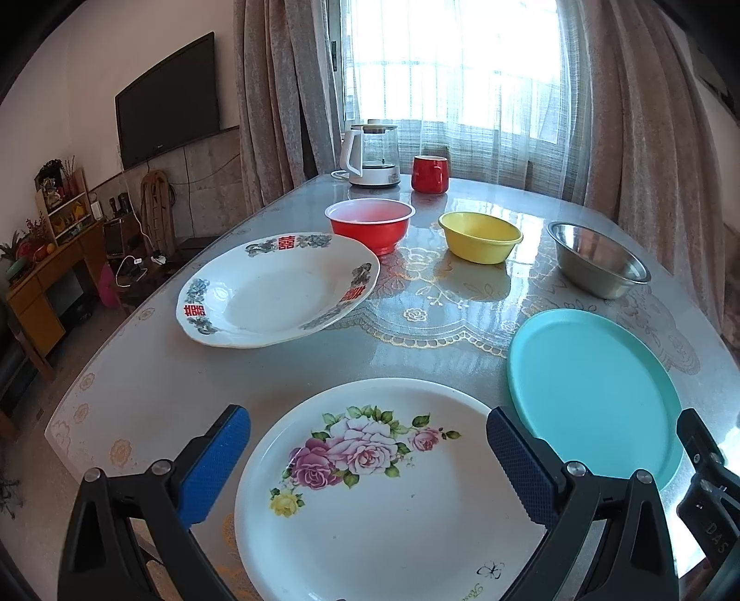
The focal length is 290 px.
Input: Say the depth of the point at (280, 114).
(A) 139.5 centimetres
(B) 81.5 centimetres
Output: B
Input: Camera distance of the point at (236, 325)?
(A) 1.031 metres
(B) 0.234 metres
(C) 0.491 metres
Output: B
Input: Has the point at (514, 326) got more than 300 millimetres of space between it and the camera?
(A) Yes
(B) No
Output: B
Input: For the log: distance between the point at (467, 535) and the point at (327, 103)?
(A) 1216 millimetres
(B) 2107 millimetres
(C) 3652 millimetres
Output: A
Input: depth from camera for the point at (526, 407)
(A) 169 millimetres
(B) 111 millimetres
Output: A
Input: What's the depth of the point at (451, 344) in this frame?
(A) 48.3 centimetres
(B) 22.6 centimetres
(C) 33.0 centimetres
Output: B
